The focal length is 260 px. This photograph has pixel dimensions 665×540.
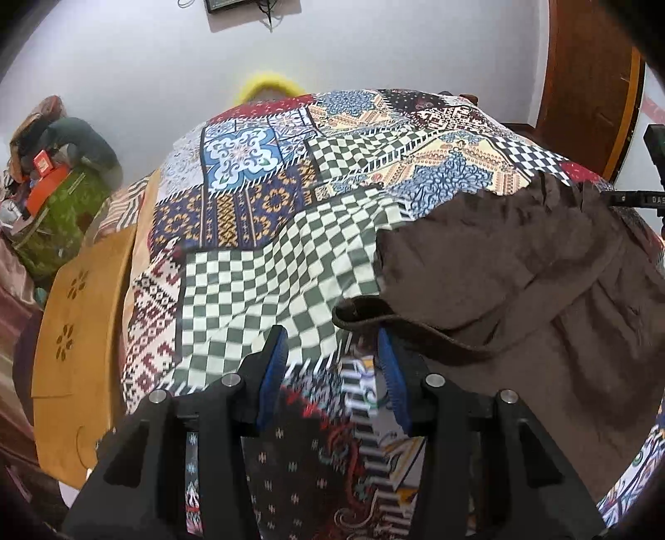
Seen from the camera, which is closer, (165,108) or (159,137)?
(165,108)

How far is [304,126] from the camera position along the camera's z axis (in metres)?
0.435

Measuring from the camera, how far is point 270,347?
0.325 ft

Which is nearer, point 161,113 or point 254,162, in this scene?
point 254,162

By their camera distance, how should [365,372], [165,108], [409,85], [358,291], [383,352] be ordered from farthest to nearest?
[409,85], [165,108], [358,291], [365,372], [383,352]

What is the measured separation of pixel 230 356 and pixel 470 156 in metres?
0.337

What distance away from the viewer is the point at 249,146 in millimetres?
384

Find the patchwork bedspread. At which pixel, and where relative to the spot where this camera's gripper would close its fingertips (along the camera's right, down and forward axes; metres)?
(266, 283), offset (-0.075, -0.018, 0.150)

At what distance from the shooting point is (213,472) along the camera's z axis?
0.133ft

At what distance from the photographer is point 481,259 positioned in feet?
0.509

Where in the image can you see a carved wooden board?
(75, 332)

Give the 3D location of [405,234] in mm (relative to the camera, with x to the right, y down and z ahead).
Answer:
(52, -24, 180)

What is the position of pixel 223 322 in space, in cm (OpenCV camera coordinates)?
(-11.6, 5.8, 24.9)

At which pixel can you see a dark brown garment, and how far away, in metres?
(520, 291), 0.134 metres

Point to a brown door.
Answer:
(590, 83)

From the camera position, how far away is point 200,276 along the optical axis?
0.907ft

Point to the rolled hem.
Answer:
(362,314)

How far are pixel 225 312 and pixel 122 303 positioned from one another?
23.3cm

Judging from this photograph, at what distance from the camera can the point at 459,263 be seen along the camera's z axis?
0.514ft

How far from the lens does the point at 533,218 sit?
173 millimetres

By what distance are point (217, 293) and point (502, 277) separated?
276mm

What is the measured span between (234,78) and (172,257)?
3.624ft
